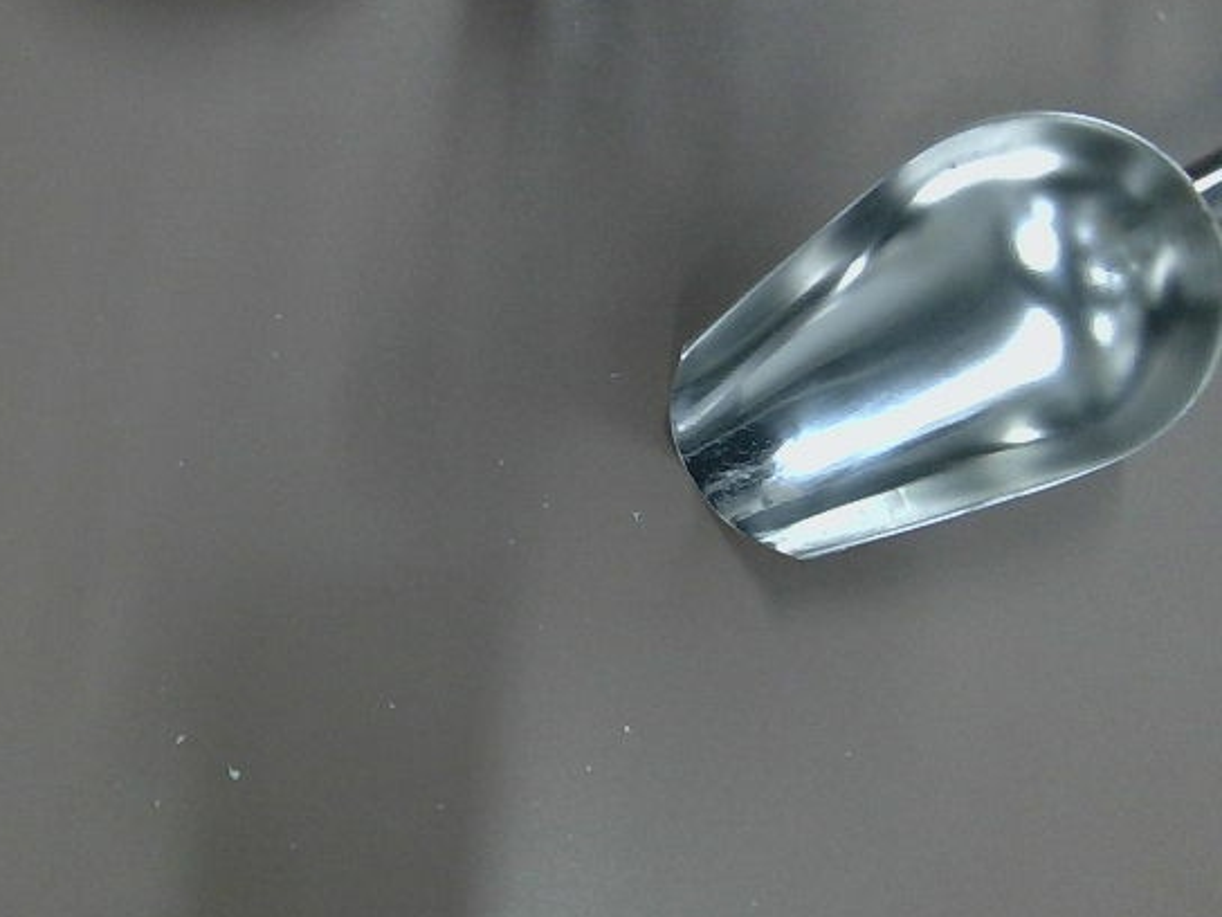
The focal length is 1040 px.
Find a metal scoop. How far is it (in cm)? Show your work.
Pixel: (951, 331)
Edge pixels: (902, 164), (1014, 501)
Apparent size = √((1014 - 902)² + (501 - 164)²) = 355 px
True size ≈ 9.9 cm
Distance = focal length × true size / apparent size = 1040 × 9.9 / 355 = 29.0 cm
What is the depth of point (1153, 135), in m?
0.318
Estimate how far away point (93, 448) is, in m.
0.322
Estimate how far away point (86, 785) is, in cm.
31.3
